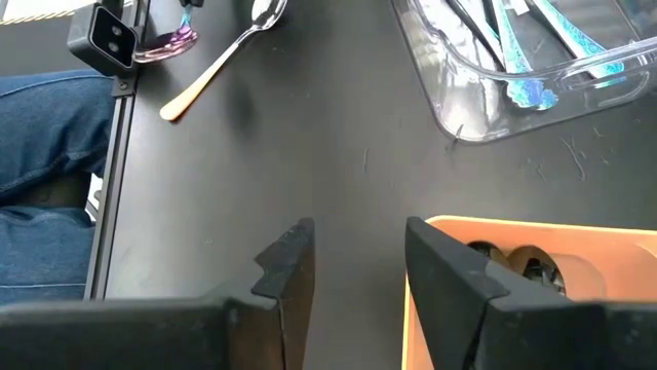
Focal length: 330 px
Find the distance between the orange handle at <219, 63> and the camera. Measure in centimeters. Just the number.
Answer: 31.2
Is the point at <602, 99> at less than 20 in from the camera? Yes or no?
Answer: Yes.
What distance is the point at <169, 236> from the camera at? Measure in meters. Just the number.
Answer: 0.279
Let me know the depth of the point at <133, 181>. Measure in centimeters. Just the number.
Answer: 30.0
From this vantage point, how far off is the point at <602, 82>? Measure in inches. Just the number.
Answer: 9.3
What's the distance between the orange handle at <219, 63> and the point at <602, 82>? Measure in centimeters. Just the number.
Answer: 31.3
